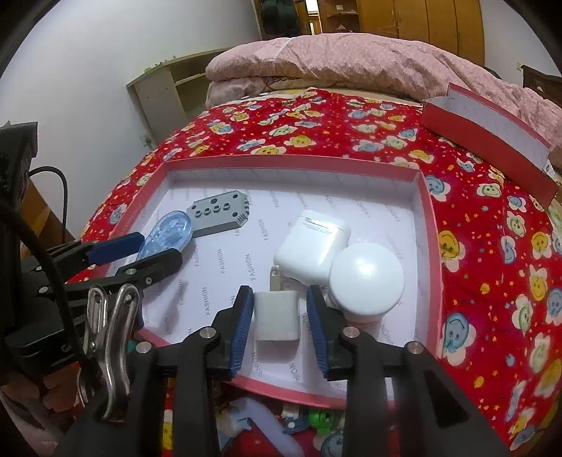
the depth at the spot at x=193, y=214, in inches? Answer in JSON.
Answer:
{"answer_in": 7.8}
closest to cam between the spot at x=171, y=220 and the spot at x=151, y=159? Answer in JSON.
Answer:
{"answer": "spot at x=171, y=220"}
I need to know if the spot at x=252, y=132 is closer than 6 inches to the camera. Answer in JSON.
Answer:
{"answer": false}
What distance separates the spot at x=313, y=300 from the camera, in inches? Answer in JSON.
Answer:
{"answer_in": 4.2}
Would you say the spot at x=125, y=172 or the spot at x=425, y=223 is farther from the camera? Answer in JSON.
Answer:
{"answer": "spot at x=125, y=172"}
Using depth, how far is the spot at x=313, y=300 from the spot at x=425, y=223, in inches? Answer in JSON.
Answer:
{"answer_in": 4.1}
